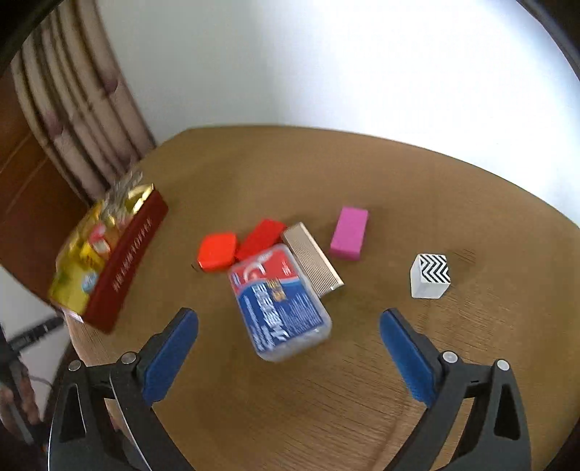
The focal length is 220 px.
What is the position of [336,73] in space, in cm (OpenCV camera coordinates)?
(8.6, -30.5, 31.1)

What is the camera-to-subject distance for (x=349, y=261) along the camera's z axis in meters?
0.211

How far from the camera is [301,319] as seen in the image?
0.502 ft

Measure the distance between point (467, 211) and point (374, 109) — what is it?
24.6 cm

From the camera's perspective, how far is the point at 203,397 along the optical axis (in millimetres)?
148

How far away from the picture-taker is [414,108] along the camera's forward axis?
11.41 inches

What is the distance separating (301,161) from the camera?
0.332m

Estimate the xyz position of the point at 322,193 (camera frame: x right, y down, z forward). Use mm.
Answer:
(42, -61, 277)

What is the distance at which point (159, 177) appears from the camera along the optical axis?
389 millimetres

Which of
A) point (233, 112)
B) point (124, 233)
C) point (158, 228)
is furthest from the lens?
point (233, 112)

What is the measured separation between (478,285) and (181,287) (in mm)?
317

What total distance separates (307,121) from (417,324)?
432mm

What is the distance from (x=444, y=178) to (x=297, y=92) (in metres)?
0.326

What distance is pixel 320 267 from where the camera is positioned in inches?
7.57

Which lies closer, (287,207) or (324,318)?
(324,318)

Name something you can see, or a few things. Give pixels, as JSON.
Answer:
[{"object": "clear plastic case", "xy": [281, 303]}]

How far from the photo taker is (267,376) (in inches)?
6.15

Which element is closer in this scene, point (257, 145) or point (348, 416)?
point (348, 416)
